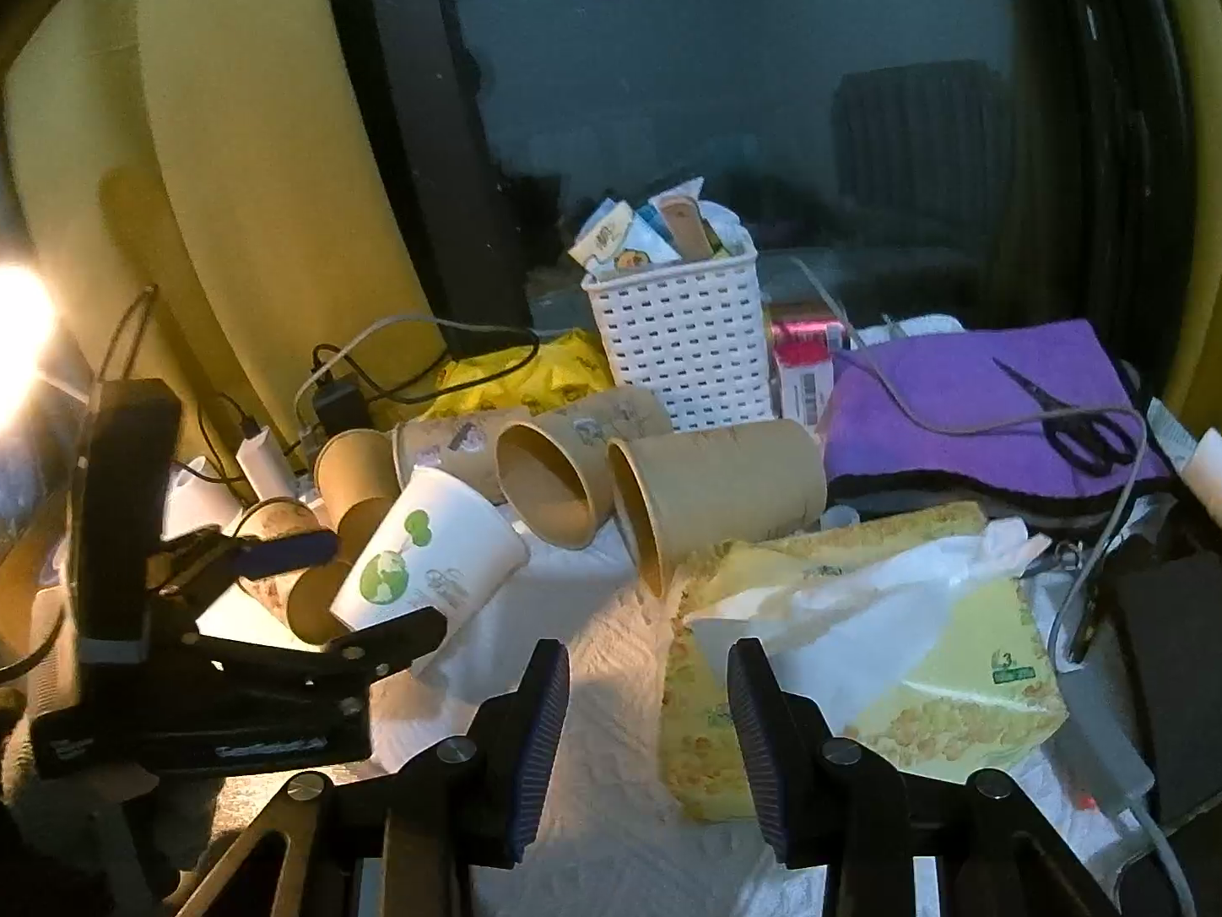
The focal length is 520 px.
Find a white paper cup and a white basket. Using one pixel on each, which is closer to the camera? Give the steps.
White paper cup: pixel (440, 552), depth: about 21.4 cm
White basket: pixel (679, 328), depth: about 28.5 cm
Compare the depths: 21.4 < 28.5
Closer to the camera: white paper cup
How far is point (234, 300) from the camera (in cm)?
27.7
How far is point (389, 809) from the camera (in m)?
0.06
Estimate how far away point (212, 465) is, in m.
0.34
